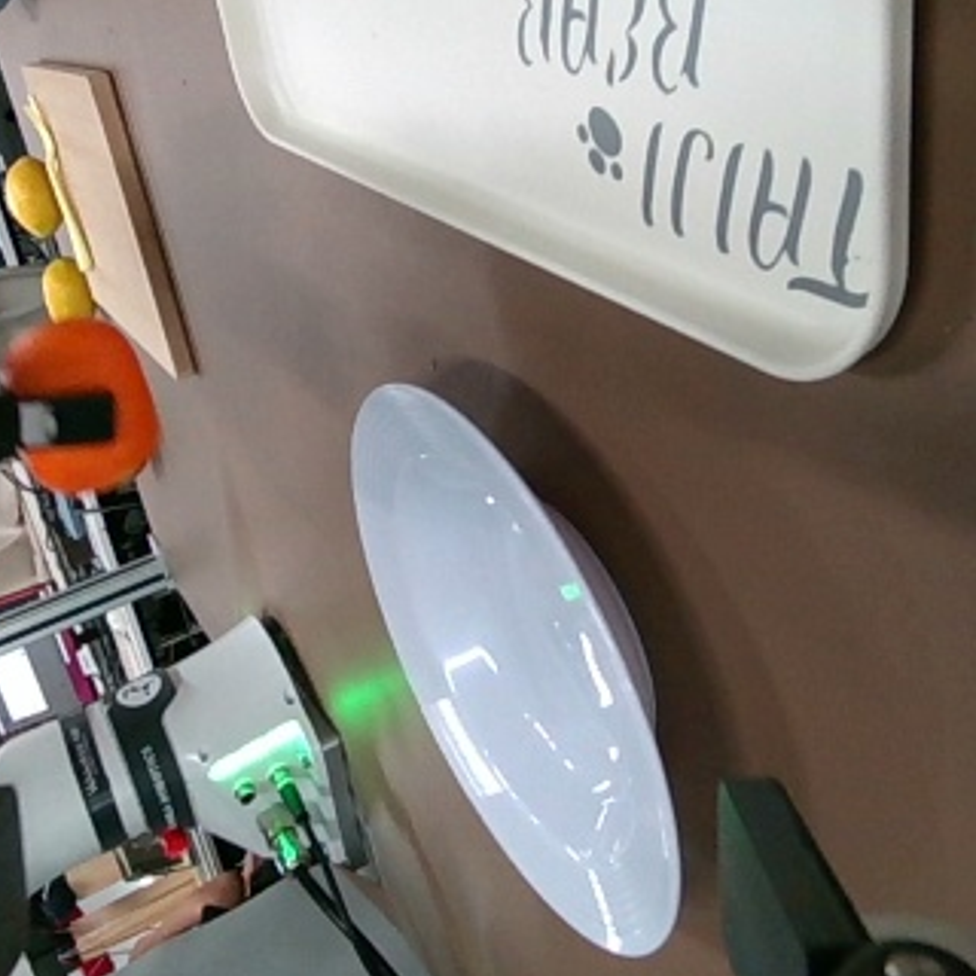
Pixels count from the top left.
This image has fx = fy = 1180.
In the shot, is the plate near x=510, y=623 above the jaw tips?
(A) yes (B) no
A

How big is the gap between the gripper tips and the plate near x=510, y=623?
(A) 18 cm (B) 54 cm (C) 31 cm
C

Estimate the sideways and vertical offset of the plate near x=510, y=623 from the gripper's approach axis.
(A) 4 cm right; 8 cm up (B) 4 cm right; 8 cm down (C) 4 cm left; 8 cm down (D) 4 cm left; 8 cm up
B

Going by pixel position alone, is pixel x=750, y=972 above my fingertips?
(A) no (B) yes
A

